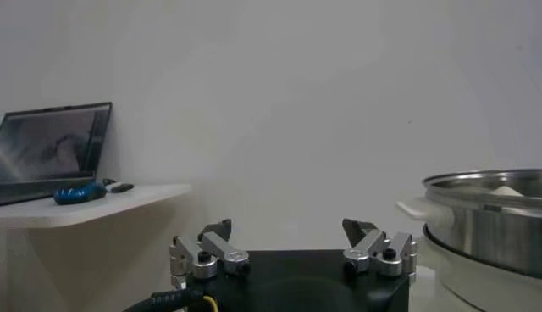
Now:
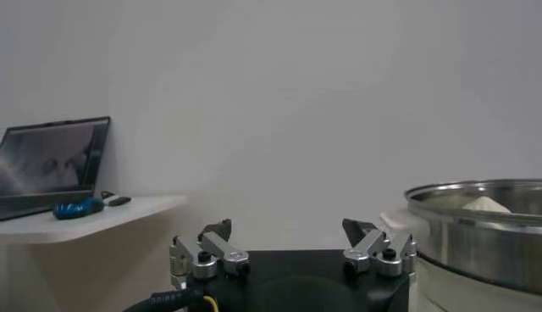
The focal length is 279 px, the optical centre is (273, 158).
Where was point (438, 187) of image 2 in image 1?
[458, 176]
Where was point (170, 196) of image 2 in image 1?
[173, 184]
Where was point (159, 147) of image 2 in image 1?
[162, 134]
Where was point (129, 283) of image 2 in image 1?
[131, 272]
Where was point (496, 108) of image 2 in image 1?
[513, 96]
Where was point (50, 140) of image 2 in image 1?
[50, 125]
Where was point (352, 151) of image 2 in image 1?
[362, 139]
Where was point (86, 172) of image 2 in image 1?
[87, 158]
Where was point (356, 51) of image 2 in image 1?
[368, 35]
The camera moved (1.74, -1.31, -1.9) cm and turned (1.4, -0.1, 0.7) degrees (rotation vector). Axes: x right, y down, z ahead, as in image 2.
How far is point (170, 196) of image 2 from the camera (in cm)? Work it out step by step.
Match in image 1: (173, 184)
Lens distortion: small
Corrected for the turn = (173, 184) rotated by (-1.4, 0.1, -0.7) degrees = (174, 192)
Parallax in x = 174 - 170 = 4 px, too small to triangulate
Depth ~ 72.0 cm
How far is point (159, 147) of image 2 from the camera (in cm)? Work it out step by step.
Match in image 1: (162, 134)
Lens distortion: small
Corrected for the turn = (162, 134) rotated by (-1.4, 0.1, -0.7) degrees = (163, 142)
Parallax in y = 142 - 147 = -5 px, too small to triangulate
Depth ~ 74.4 cm
